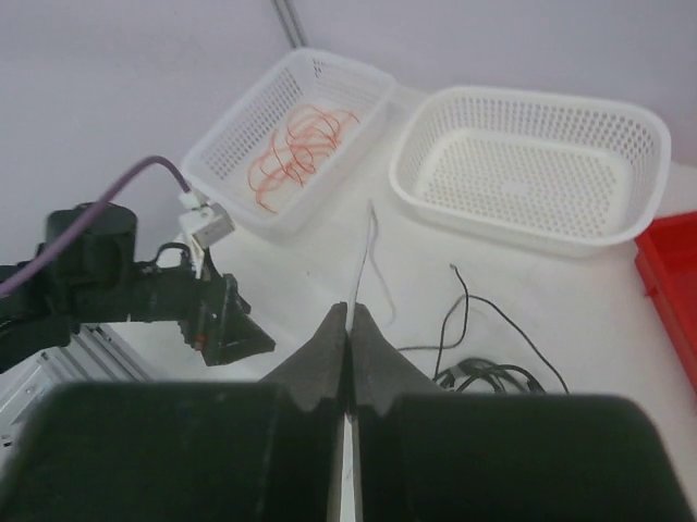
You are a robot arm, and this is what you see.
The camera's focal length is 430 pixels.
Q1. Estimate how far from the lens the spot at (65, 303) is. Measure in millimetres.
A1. Looks like 373 millimetres.

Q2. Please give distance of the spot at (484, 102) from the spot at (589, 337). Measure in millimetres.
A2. The distance is about 400 millimetres.

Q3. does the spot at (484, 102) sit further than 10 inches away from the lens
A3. Yes.

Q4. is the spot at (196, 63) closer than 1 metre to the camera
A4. Yes.

